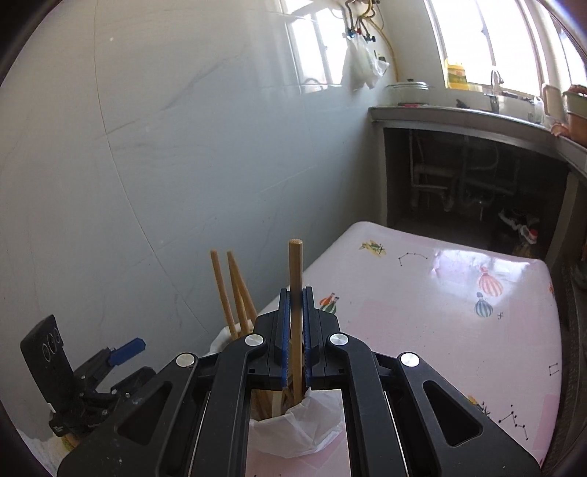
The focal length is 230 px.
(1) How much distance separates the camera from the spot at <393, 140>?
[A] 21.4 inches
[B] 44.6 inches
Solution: B
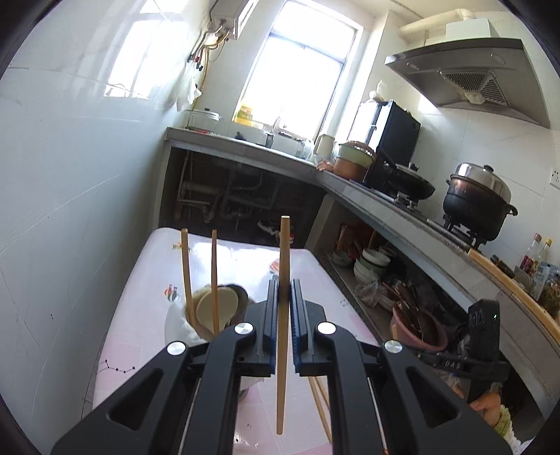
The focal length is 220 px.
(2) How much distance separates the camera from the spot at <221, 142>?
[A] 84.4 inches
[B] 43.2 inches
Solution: B
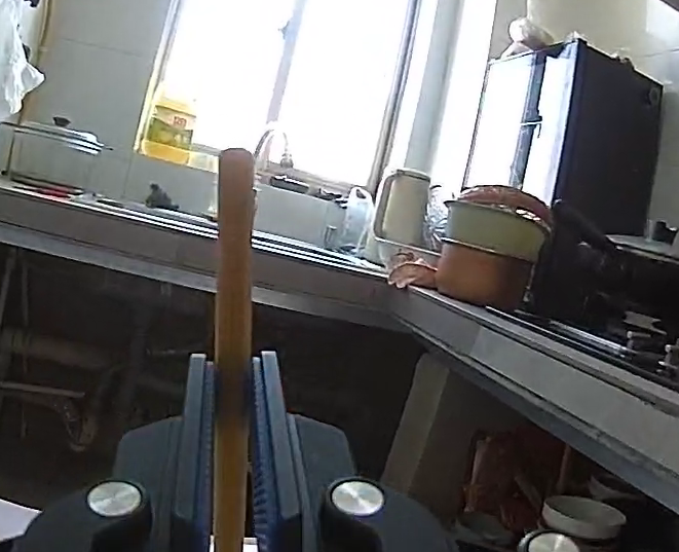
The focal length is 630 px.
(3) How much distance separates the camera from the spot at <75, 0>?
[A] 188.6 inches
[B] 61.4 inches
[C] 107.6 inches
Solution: B
